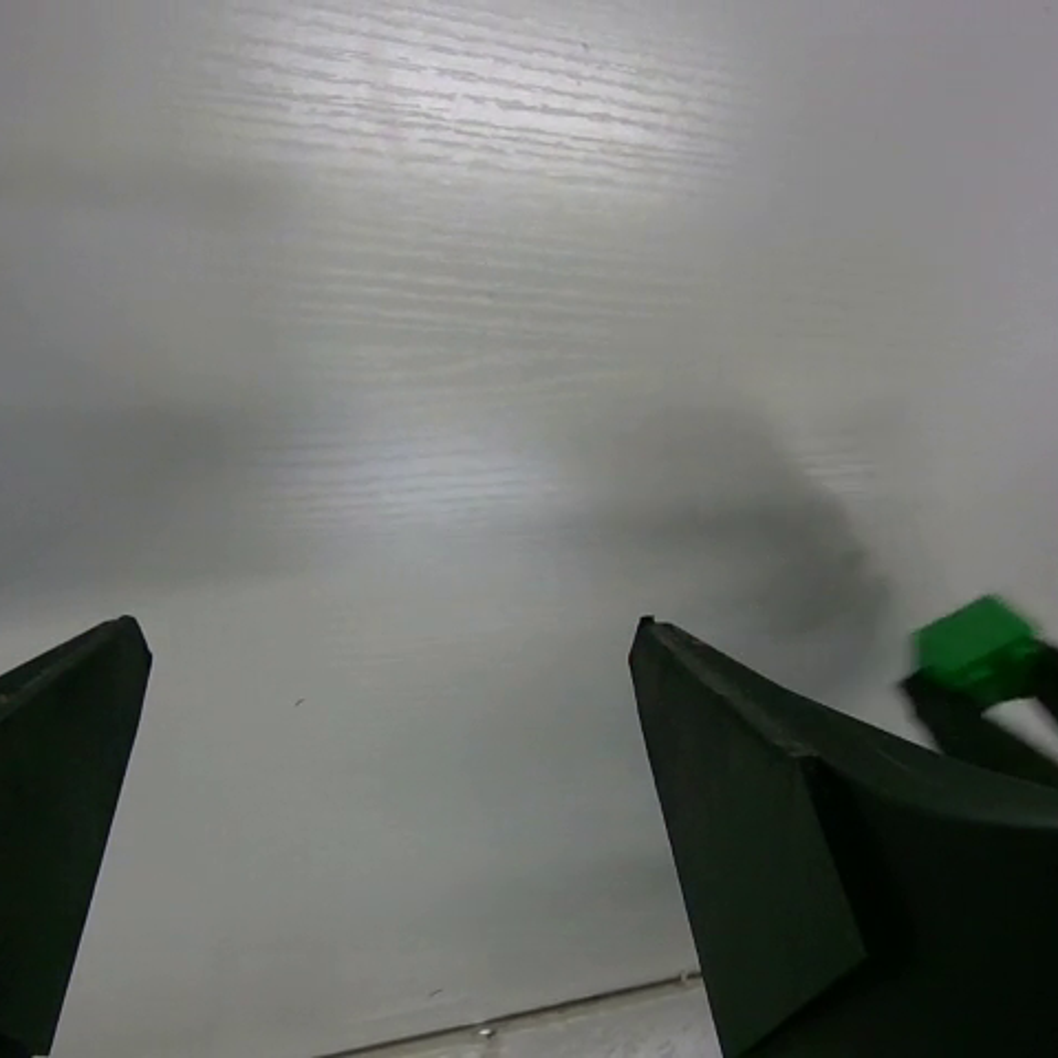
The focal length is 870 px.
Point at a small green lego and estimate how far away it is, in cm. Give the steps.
Position in the image: (977, 651)
Endpoints: (966, 606), (992, 704)
Size in the image = √((992 − 966)² + (704 − 606)²) = 101 px
Real size ≈ 3.2 cm
Distance = focal length × real size / size in the image = 870 × 3.2 / 101 = 27.6 cm
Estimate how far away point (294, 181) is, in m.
0.198
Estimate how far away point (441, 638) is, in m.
0.272
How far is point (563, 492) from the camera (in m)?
0.260
